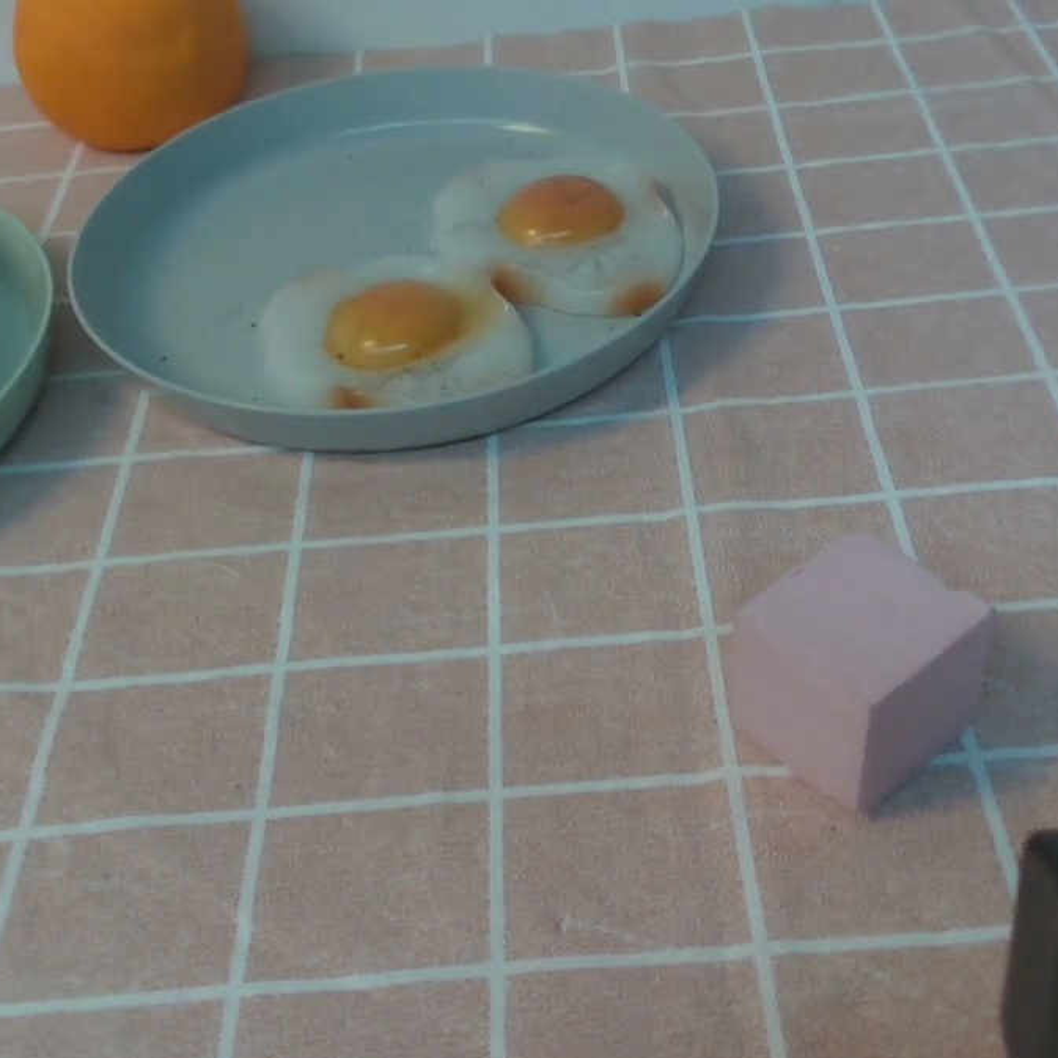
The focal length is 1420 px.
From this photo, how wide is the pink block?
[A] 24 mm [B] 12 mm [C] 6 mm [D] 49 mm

[D] 49 mm

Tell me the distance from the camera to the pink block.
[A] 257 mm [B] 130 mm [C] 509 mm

[A] 257 mm

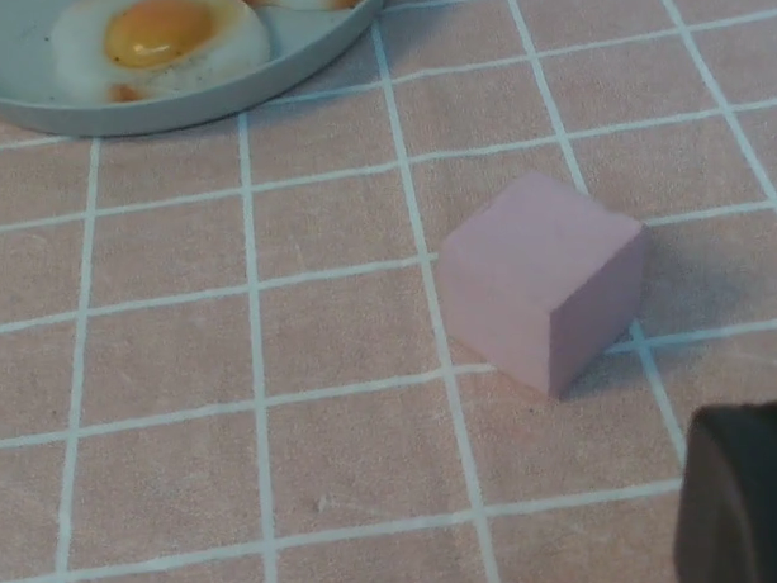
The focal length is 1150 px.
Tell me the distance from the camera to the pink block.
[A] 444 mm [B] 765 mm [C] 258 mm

[C] 258 mm

